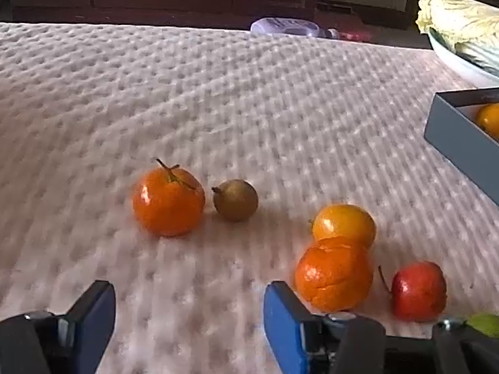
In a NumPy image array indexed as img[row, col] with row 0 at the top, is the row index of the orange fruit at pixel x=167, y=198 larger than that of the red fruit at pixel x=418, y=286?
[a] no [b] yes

a

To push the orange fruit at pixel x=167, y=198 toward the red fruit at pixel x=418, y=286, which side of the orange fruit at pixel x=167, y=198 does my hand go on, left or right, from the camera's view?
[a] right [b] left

b

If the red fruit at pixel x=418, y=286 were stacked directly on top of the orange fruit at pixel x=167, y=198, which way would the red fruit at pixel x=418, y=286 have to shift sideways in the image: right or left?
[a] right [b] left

b

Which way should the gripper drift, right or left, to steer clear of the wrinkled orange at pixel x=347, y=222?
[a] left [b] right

a

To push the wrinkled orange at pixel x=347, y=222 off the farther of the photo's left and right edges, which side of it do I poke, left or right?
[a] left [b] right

b

